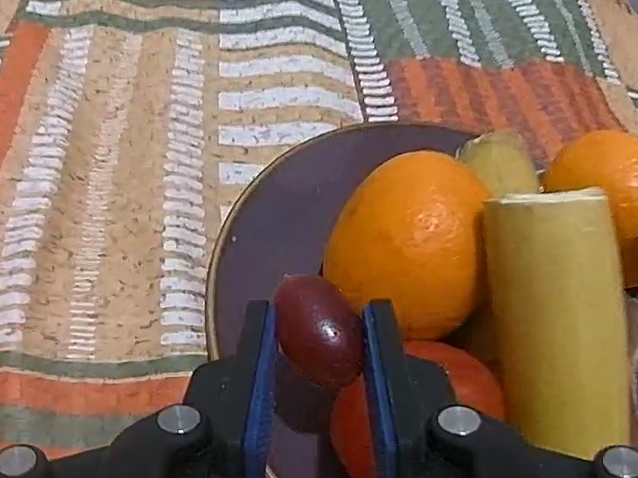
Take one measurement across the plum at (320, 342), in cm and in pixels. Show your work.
Actual size ~ 2.6 cm
Opposite edges: (314, 274), (324, 387)
Apparent size = sqrt((324 - 314)**2 + (387 - 274)**2) = 113 px
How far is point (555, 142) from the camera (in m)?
0.281
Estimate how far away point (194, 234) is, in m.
0.194
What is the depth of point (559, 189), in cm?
19.5
